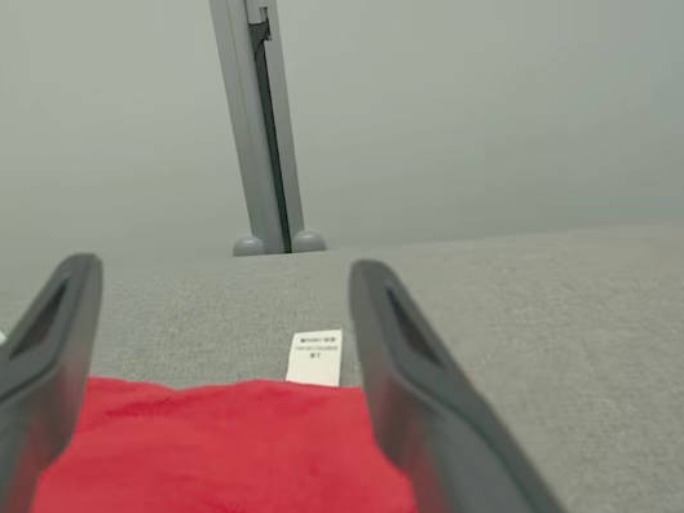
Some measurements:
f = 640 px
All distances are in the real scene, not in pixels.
Q: How much is the distance from the spot at pixel (680,209) to the spot at pixel (259,345)? Tell me briefly.
A: roughly 56.4cm
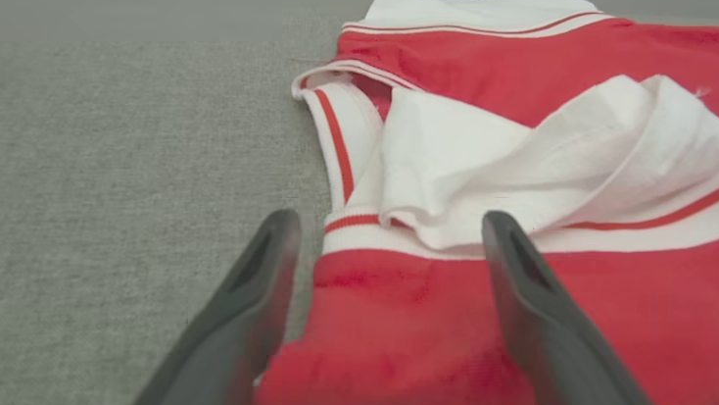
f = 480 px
Q: How much is the distance from the spot at pixel (124,349) to the spot at pixel (145,123)? Tell me briefly.
A: roughly 9.4cm
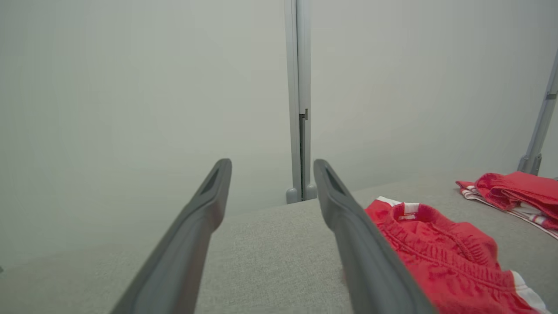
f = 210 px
Q: How much is the distance from the spot at pixel (294,15) to the spot at pixel (393,173)? Tell me briefly.
A: roughly 63.5cm
